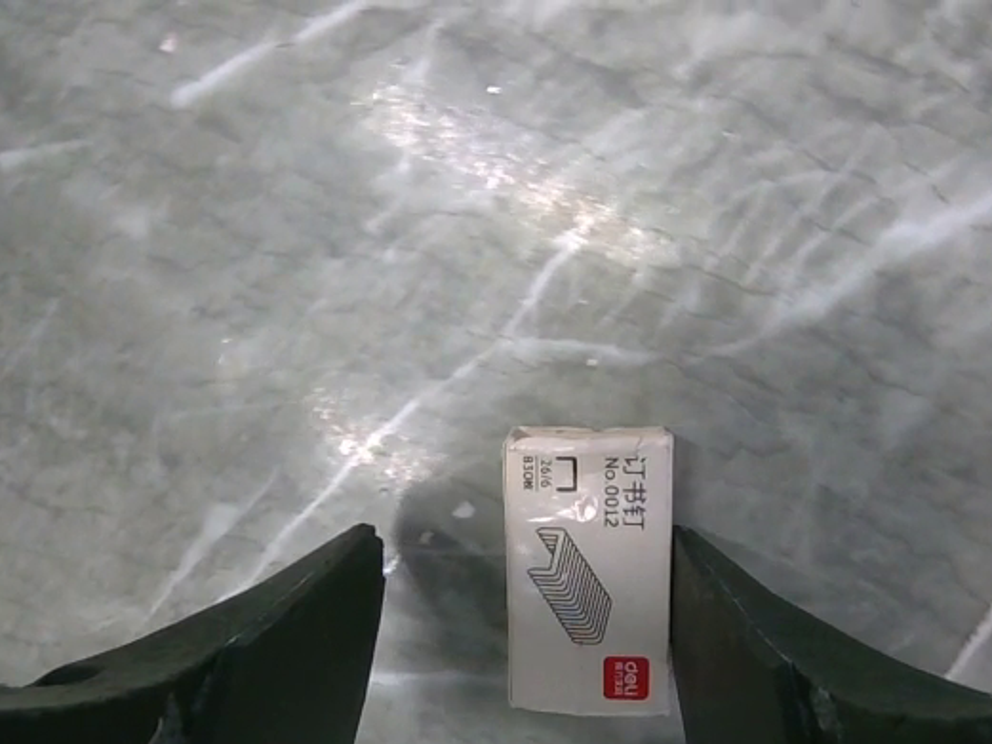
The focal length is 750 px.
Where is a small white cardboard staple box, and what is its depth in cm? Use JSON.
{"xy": [587, 567], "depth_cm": 13.8}
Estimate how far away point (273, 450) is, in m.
0.161
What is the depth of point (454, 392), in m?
0.153
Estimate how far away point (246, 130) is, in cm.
15.0
